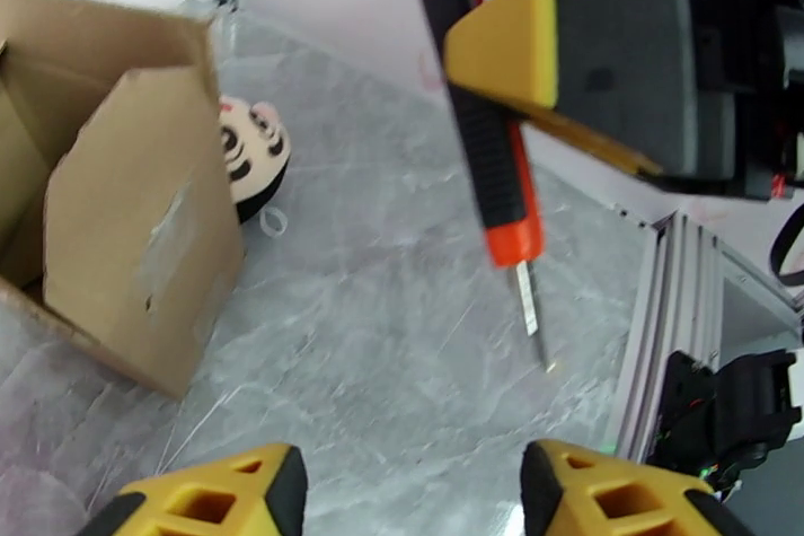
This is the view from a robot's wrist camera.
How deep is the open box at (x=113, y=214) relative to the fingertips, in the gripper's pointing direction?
Roughly 87 mm ahead of the tips.
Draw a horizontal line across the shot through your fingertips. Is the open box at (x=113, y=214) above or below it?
In the shot, the open box at (x=113, y=214) is above the fingertips.
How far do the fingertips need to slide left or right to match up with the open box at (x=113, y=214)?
Probably 123 mm to the left.
